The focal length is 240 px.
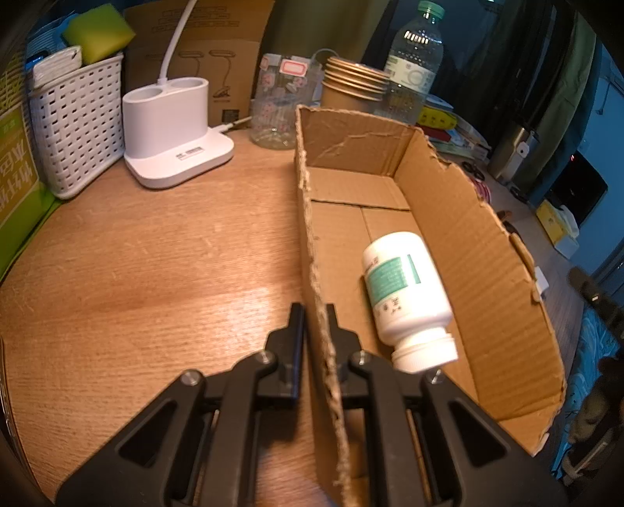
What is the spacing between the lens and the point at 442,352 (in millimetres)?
92

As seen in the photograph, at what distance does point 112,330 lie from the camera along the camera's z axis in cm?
9.4

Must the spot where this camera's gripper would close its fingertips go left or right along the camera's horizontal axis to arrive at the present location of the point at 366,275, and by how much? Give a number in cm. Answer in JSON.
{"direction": "right", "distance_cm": 3.3}

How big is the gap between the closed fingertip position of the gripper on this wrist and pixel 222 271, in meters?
0.058

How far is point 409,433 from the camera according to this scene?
44mm

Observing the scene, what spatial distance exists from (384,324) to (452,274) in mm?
88

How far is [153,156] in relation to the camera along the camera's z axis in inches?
6.86

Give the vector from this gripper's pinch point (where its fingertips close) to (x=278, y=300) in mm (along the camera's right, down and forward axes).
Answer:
(-18, -7, 5)

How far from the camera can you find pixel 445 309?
0.335 feet

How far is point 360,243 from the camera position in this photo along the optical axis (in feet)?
0.580

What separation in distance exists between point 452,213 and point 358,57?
0.348m

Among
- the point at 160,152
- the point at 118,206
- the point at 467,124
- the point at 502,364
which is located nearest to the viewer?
the point at 502,364

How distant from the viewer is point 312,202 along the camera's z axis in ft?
0.640

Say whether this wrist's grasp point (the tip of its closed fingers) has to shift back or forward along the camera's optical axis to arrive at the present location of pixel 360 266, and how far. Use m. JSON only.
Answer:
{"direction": "forward", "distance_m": 0.032}

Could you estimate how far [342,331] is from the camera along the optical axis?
0.093m

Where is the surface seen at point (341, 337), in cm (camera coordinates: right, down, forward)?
(1.2, 3.4, 9.0)

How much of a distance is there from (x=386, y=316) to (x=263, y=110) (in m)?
0.219

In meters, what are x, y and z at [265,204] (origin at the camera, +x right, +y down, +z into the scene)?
(-0.036, -0.037, 0.183)

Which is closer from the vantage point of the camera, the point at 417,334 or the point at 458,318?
the point at 417,334

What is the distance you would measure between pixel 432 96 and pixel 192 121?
42.6 centimetres

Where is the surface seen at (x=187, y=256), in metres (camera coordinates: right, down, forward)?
(-0.078, 0.003, 0.138)

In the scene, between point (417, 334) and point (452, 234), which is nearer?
point (417, 334)

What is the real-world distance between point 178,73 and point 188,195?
15.8cm

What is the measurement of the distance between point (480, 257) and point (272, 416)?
0.160 meters

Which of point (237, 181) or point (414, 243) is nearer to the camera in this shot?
point (414, 243)

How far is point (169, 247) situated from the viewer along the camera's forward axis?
13.8cm

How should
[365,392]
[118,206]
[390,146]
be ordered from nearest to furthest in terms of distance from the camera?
[365,392], [118,206], [390,146]
